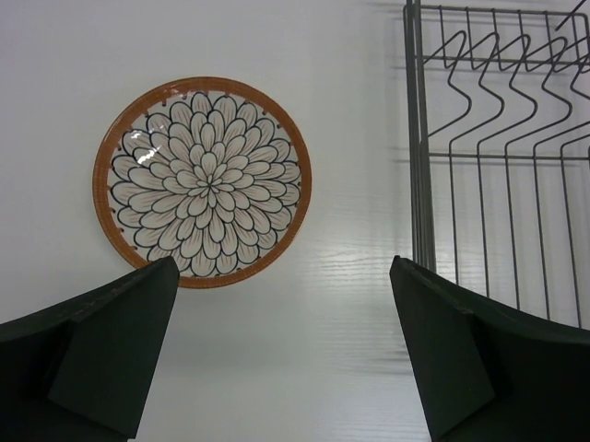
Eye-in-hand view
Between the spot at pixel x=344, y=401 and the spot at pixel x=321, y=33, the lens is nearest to the spot at pixel x=344, y=401.
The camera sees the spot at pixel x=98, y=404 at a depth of 93 mm.
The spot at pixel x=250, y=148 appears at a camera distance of 372 mm.
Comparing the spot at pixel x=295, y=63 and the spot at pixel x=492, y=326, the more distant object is the spot at pixel x=295, y=63.
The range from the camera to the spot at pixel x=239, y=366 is 345 mm.
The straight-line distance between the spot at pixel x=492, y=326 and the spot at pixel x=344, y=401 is 309 mm.
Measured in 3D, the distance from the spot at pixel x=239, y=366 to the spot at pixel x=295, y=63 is 320 mm.
